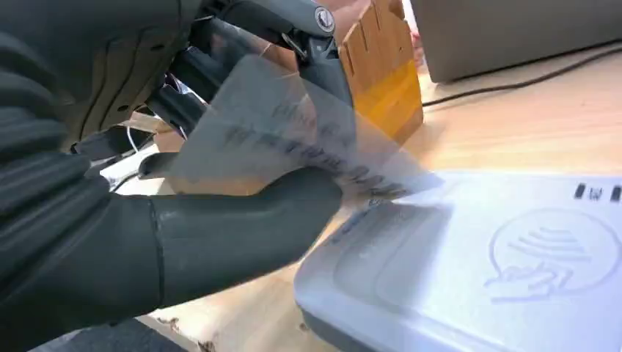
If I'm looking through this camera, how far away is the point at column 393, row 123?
roughly 27.3 centimetres
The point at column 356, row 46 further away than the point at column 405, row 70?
no
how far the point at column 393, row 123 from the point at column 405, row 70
roughly 5.1 centimetres
